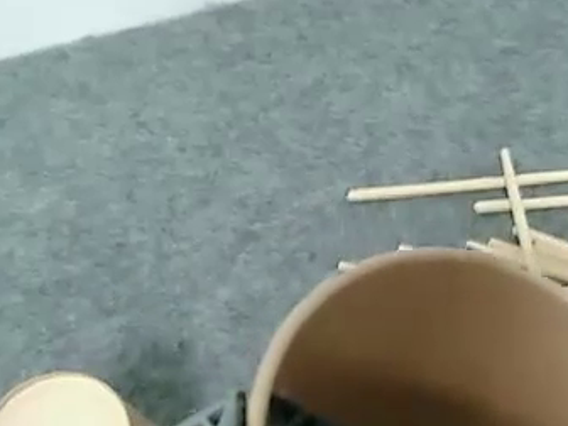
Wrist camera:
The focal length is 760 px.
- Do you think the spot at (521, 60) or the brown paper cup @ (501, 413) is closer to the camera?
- the brown paper cup @ (501, 413)
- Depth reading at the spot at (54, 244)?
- 41.6cm
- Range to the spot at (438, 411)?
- 16.2cm
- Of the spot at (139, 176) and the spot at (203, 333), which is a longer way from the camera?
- the spot at (139, 176)
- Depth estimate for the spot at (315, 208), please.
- 41.7cm
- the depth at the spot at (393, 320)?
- 14.7cm
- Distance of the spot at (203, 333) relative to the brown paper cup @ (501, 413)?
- 24.1cm
